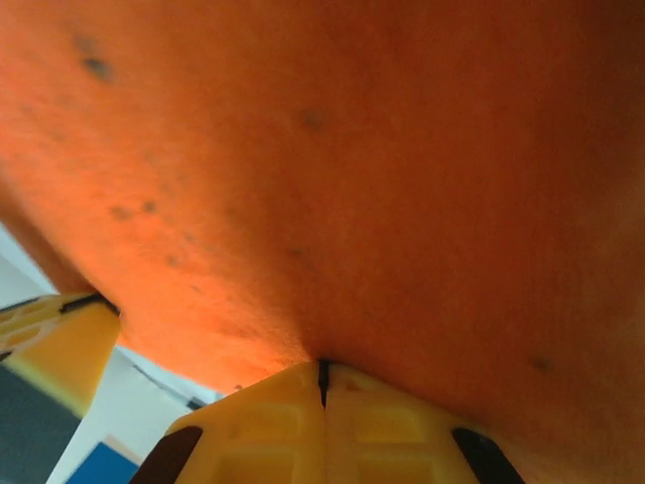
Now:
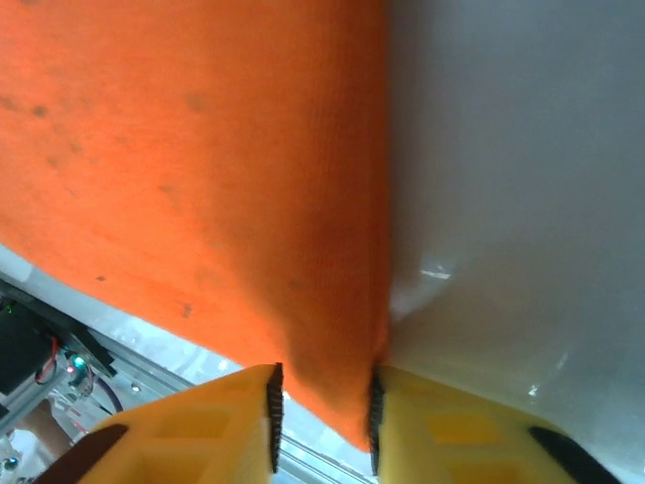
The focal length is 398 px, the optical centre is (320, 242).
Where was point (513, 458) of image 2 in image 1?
on the gripper
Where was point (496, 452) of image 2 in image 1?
on the gripper
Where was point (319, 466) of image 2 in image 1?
out of view
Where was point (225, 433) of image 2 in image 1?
on the gripper
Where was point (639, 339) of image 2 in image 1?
out of view
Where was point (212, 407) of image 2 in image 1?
on the gripper
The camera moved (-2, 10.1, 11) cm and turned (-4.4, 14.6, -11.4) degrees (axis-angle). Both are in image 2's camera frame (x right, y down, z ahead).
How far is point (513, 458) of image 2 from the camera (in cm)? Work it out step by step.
Match in image 1: it moves with the camera, so can't triangulate
Depth by eye ≈ 5.7 cm
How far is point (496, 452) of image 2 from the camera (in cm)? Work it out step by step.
Match in image 1: it moves with the camera, so can't triangulate
Depth by eye ≈ 5.8 cm
